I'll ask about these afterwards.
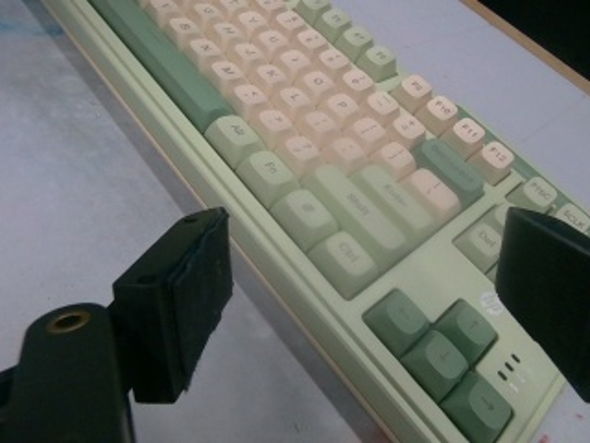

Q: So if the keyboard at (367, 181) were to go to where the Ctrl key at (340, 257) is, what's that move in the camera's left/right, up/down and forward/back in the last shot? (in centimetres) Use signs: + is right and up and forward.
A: (-1.2, -3.0, -2.5)
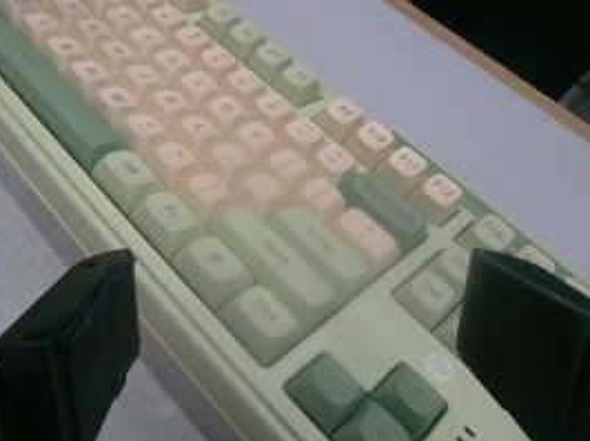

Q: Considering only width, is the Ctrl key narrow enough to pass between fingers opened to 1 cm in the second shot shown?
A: No.
